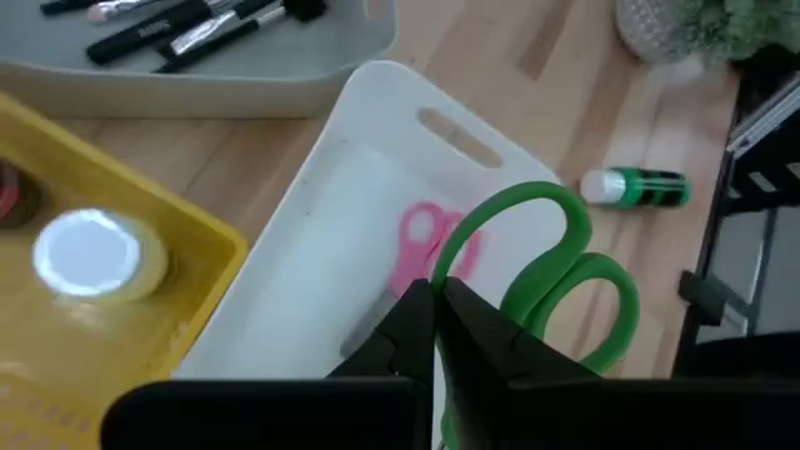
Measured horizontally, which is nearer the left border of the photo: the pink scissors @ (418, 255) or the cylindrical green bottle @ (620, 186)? the pink scissors
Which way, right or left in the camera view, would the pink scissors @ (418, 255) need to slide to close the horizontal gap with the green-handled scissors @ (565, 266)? right
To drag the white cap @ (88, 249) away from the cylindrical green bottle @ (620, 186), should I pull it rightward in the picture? no
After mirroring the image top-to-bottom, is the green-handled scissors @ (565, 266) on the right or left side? right
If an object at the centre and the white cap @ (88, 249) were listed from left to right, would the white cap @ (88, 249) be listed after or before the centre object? before
